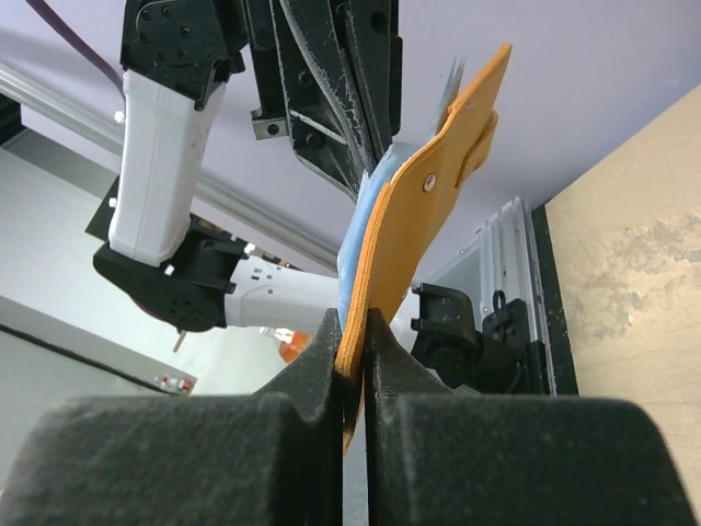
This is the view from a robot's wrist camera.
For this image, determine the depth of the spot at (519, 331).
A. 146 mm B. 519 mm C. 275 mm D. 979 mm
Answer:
B.
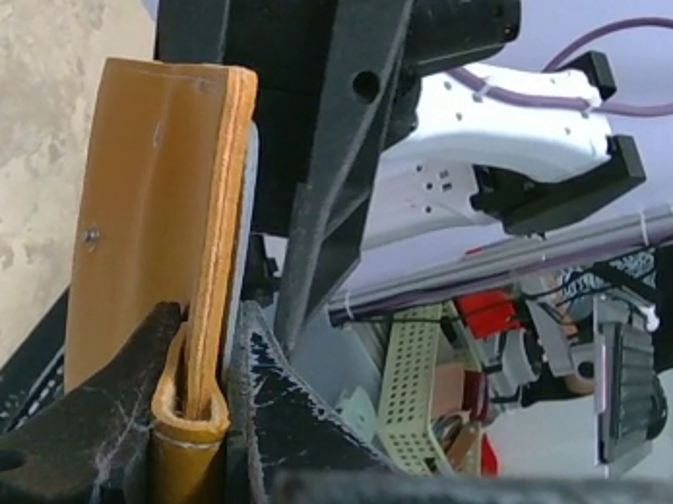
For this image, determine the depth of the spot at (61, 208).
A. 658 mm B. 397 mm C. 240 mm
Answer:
A.
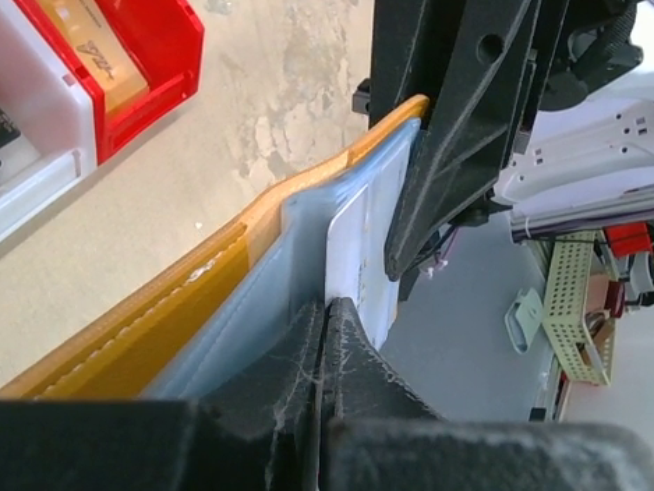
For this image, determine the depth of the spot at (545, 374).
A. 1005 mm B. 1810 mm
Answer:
A.
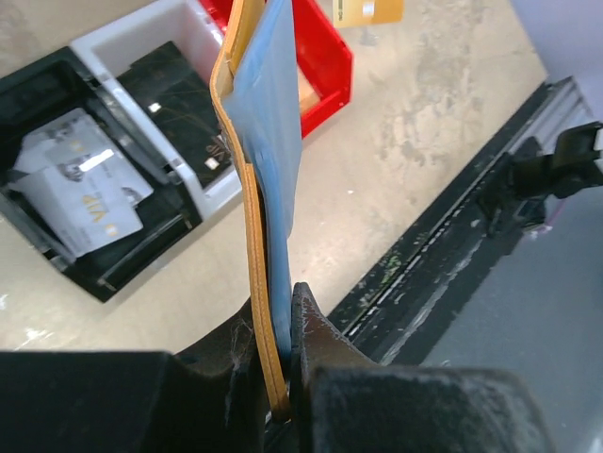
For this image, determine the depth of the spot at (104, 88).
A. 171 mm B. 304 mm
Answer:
B.
